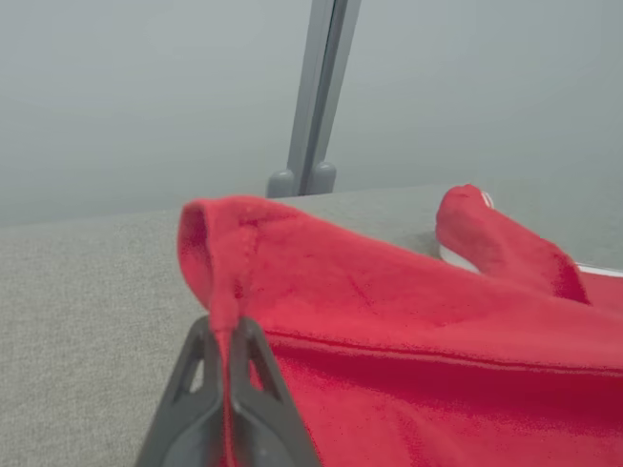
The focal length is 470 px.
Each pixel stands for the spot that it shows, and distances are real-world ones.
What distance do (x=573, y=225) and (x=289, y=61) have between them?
37.8cm

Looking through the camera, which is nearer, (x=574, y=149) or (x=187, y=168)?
(x=187, y=168)

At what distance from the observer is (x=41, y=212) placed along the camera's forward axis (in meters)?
0.575

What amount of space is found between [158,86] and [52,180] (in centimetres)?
18.0

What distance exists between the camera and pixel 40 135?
0.531m

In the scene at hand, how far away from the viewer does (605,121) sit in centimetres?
93.0

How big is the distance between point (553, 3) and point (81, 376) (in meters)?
0.793

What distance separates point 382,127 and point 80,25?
43.7 cm

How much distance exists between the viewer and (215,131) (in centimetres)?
62.7

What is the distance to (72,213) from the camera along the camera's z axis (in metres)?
0.597

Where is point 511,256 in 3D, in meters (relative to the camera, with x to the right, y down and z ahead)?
(0.115, 0.015, 0.292)

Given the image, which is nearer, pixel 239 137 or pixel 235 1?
pixel 235 1

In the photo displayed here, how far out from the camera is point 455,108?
30.76 inches

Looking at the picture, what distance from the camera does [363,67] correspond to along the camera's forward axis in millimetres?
681

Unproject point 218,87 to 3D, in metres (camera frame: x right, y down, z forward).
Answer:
(-0.117, -0.181, 0.596)

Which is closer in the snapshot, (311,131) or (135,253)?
(135,253)

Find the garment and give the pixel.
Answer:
(484, 392)

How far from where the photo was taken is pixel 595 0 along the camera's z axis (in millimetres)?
769
